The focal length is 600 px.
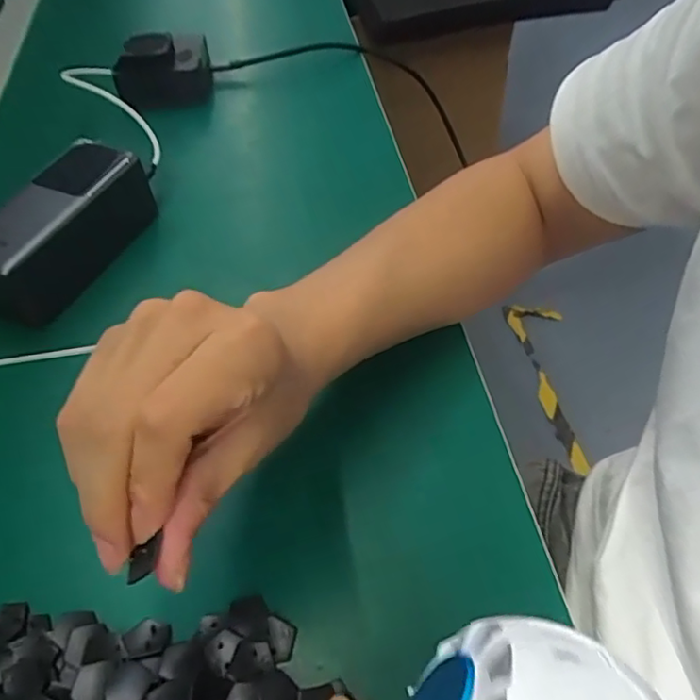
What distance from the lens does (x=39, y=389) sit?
0.376m

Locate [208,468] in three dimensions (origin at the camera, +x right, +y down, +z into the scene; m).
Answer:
(-0.049, 0.041, 0.207)

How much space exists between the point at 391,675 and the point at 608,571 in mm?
162

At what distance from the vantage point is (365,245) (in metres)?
0.333

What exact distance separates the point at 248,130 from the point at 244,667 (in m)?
0.430

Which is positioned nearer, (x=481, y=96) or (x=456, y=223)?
(x=456, y=223)

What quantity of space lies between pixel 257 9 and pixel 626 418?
105.6 centimetres

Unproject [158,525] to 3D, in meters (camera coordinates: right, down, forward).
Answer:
(-0.061, 0.056, 0.190)

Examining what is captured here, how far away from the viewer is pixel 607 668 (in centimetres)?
11.6

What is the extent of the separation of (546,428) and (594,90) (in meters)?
0.956

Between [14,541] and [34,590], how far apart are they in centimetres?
3.6

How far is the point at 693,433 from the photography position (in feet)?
0.964

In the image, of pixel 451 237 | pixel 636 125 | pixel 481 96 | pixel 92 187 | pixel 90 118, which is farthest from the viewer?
pixel 481 96

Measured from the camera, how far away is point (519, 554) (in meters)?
0.305

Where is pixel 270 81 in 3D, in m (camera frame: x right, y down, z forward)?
(-0.078, -0.262, 0.584)

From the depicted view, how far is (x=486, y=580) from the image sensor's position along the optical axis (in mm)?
299

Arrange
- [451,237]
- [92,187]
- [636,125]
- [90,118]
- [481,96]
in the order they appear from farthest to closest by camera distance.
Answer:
1. [481,96]
2. [90,118]
3. [92,187]
4. [451,237]
5. [636,125]

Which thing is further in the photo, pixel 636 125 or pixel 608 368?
pixel 608 368

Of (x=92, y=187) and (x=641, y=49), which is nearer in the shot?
(x=641, y=49)

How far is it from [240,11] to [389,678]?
1.164 metres

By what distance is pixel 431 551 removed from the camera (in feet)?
1.007

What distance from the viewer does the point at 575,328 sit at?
1247mm

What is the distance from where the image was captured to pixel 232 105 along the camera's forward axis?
563 mm
